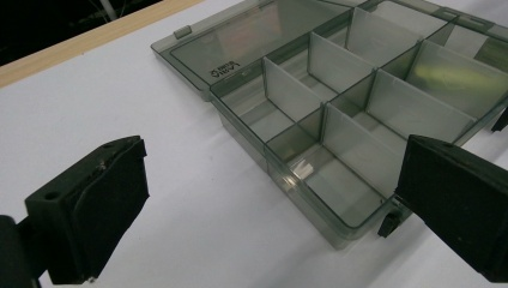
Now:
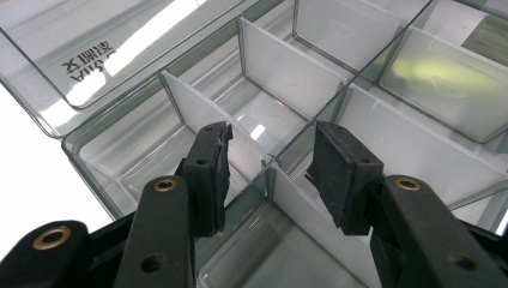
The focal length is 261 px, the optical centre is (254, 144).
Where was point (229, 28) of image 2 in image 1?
[304, 39]
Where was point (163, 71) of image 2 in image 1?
[264, 57]
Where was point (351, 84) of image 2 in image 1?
[379, 69]
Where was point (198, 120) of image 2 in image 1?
[277, 92]
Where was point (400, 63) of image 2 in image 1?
[420, 67]
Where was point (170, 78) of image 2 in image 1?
[268, 62]
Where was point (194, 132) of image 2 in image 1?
[273, 103]
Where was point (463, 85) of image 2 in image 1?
[463, 80]
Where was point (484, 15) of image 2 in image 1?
[486, 37]
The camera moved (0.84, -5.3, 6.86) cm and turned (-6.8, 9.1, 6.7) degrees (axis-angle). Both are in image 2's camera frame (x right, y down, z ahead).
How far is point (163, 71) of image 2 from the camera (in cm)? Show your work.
Same point in image 1: (264, 57)
Lens distortion: small
Corrected for the turn = (264, 57) rotated by (6.8, -9.1, -6.7) degrees = (209, 22)
Shift in y = 22 − 71 = -49 px
Pixels from centre = 22 − 144 = -122 px
Depth = (focal length × move down − pixels from centre × move ahead) ÷ shift = (261 × (-5.3) − (-122) × 6.86) ÷ (-49) = (-1383.3 − (-836.92)) ÷ (-49) = -546.38 ÷ (-49) = 11.2 cm
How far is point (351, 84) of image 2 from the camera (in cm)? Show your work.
Same point in image 1: (379, 69)
Lens distortion: small
Corrected for the turn = (379, 69) rotated by (6.8, -9.1, -6.7) degrees = (325, 28)
Shift in y = 28 − 84 = -56 px
Pixels from centre = 28 − 144 = -116 px
Depth = (focal length × move down − pixels from centre × move ahead) ÷ shift = (261 × (-5.3) − (-116) × 6.86) ÷ (-56) = (-1383.3 − (-795.76)) ÷ (-56) = -587.54 ÷ (-56) = 10.5 cm
